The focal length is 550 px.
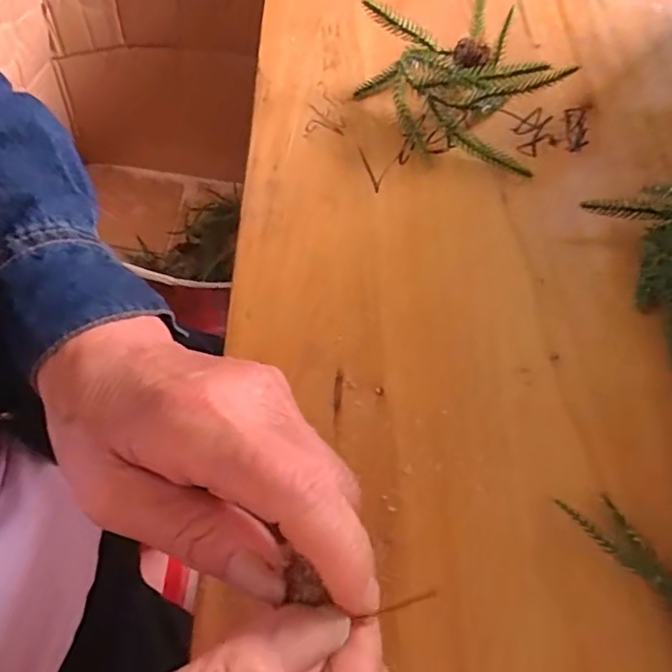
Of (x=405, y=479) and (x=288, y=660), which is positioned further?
(x=405, y=479)

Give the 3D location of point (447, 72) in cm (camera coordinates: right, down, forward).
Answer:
(6.8, -16.1, 33.2)

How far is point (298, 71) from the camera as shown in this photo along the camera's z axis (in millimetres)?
382

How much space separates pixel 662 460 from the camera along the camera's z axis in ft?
0.924

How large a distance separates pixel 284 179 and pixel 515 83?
0.156m

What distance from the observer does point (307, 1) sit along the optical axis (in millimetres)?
414

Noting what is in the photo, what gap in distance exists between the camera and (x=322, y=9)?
406mm

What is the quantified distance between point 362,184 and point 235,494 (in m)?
0.235

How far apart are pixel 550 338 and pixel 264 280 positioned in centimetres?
15.8

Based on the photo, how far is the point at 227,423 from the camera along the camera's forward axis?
160 millimetres

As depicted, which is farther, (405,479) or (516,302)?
(516,302)

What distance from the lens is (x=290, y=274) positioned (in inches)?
12.02

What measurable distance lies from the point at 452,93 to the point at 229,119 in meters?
0.855

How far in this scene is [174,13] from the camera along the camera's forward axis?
0.981 metres

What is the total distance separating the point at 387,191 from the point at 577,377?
0.152m

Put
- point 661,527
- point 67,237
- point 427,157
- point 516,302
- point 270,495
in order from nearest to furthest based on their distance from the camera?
point 270,495 < point 67,237 < point 661,527 < point 516,302 < point 427,157

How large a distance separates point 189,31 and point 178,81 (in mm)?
100

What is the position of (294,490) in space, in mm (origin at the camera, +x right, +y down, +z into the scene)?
(-11, 41, 150)

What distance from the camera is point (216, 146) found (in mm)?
1143

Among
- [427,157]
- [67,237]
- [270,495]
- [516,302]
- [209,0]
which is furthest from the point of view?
[209,0]

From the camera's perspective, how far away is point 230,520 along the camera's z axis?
17.3 centimetres

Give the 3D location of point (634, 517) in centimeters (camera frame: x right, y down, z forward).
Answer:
(13.5, 8.1, 26.3)

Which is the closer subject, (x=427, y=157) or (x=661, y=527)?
(x=661, y=527)
